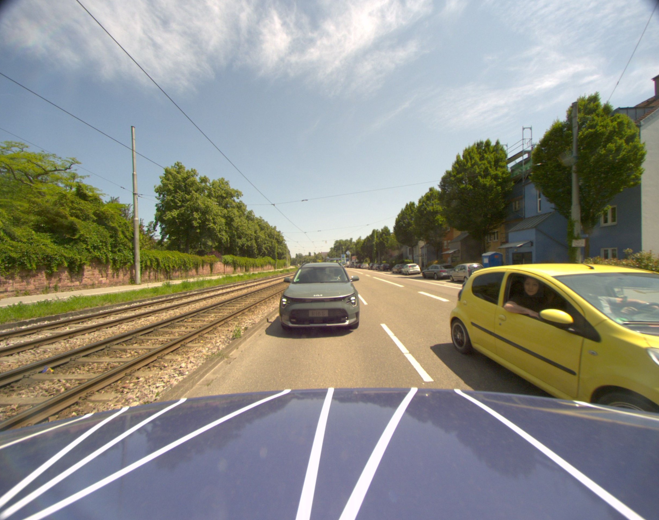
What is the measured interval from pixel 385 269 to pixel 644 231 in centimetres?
3646

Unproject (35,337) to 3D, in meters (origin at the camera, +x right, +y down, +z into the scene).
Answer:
(-7.50, 2.00, 6.29)

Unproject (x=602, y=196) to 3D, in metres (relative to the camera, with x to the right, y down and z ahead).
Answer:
(18.09, -4.20, 16.26)

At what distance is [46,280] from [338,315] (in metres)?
16.6

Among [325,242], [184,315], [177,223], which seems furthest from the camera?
[325,242]

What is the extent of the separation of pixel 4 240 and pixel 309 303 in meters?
15.6

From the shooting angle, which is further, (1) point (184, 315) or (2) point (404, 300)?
(2) point (404, 300)

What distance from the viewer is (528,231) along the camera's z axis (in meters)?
19.3

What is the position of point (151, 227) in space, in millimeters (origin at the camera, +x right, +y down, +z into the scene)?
(-23668, -4314, 33002)

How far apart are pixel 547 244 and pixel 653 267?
5484 mm

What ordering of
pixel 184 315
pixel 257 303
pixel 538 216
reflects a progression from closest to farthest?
pixel 184 315 < pixel 257 303 < pixel 538 216

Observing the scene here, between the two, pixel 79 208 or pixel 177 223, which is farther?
pixel 177 223

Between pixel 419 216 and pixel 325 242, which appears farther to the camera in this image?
pixel 325 242

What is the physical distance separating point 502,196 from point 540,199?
2867 millimetres

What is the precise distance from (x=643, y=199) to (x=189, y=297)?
2617 cm

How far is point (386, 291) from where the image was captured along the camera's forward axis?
13.7 m

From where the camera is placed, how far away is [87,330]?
7.12 m

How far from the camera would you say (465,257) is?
97.6 ft

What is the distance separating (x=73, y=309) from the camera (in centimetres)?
853

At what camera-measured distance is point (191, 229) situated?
3356 centimetres

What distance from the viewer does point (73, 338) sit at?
5811 millimetres

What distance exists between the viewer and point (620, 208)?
15.2 m

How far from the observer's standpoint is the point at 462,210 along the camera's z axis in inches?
932
